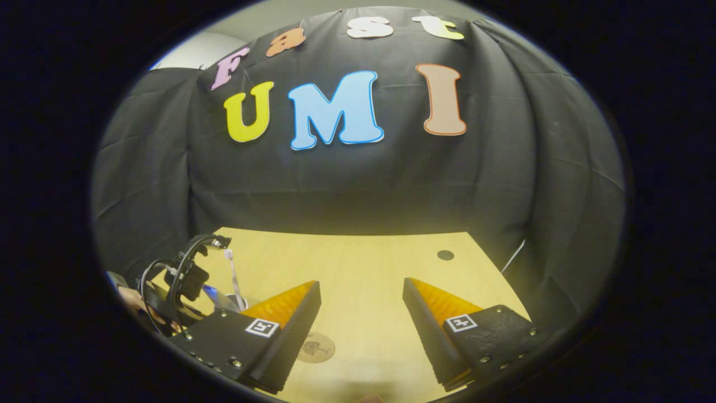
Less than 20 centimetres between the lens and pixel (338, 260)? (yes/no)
no

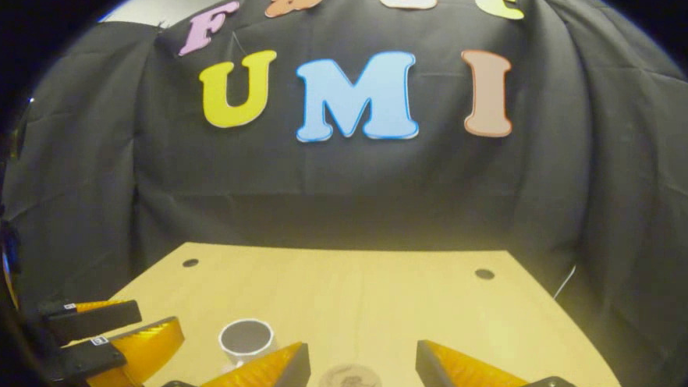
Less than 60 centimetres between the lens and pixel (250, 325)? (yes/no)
yes

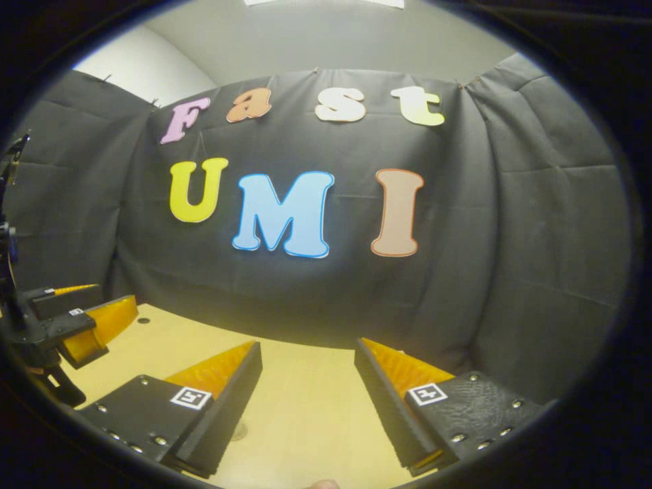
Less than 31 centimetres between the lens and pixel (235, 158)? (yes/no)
no

